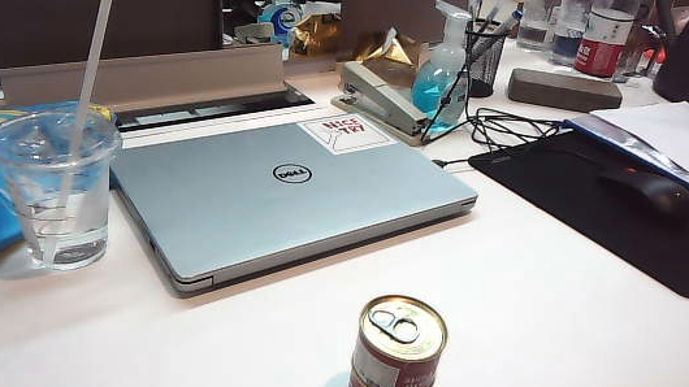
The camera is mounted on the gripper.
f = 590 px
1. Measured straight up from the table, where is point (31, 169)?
Relative to the table, the height of point (31, 169) is 4in.
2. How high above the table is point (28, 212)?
Point (28, 212) is 2in above the table.
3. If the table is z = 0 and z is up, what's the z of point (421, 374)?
Measured up from the table, point (421, 374) is at 2in.
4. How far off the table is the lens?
The lens's height over the table is 13in.
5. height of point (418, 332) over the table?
Relative to the table, the height of point (418, 332) is 3in.
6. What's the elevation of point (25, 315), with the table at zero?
Point (25, 315) is 0in above the table.
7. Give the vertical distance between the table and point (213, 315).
Point (213, 315) is 0in above the table.
